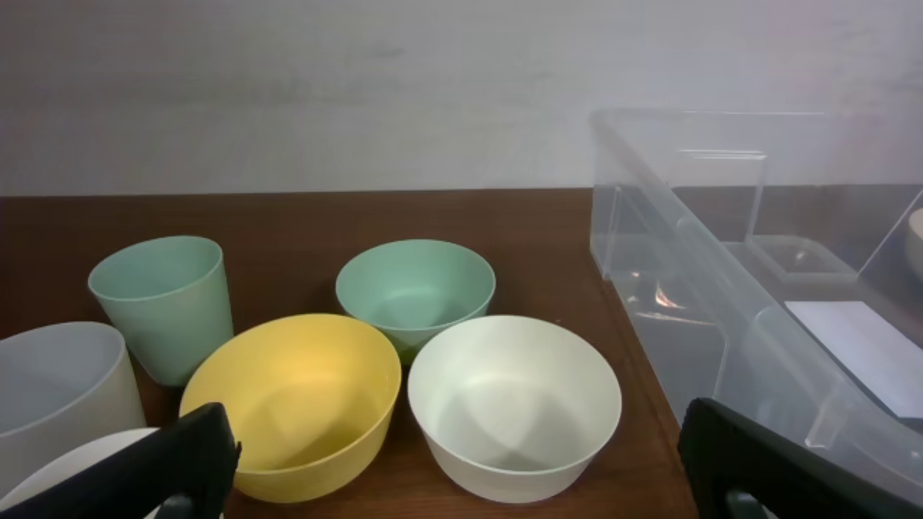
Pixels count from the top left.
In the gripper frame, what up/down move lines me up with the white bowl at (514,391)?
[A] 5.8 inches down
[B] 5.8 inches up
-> [A] 5.8 inches down
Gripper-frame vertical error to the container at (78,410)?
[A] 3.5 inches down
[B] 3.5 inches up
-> [A] 3.5 inches down
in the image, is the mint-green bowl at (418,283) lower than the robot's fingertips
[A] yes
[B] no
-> [B] no
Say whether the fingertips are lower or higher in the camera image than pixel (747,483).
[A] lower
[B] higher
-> [B] higher
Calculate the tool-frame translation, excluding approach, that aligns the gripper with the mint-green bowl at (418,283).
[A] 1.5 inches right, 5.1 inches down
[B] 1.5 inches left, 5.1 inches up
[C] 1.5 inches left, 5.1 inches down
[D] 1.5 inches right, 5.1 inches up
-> [C] 1.5 inches left, 5.1 inches down
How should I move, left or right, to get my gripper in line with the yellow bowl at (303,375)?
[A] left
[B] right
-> [A] left
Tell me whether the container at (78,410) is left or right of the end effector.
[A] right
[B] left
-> [B] left
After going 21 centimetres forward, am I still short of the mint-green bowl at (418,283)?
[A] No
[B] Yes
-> [B] Yes
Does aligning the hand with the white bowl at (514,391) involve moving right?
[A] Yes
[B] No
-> [A] Yes
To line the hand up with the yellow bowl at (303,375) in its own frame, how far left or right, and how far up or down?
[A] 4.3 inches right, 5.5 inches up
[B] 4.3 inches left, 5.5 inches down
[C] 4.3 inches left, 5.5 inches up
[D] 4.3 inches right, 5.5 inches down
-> [B] 4.3 inches left, 5.5 inches down
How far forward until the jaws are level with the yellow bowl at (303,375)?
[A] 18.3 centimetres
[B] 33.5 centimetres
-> [A] 18.3 centimetres
